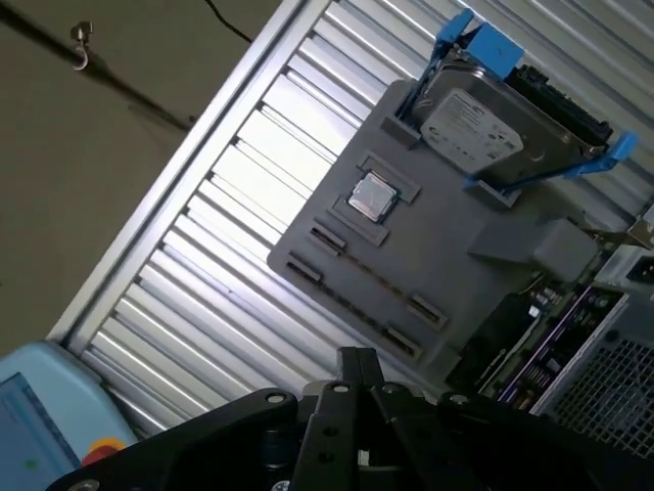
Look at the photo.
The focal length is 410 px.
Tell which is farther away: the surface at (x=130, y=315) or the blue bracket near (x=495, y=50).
the surface at (x=130, y=315)
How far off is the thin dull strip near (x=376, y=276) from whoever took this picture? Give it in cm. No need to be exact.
approximately 36cm
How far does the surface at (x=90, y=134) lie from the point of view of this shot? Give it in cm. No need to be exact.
approximately 113cm
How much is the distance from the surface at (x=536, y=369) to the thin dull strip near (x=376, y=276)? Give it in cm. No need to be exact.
approximately 16cm
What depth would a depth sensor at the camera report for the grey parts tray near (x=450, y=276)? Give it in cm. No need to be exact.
approximately 37cm
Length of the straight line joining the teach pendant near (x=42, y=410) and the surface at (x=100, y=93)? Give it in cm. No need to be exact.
approximately 104cm
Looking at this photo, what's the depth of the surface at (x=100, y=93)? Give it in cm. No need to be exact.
approximately 112cm
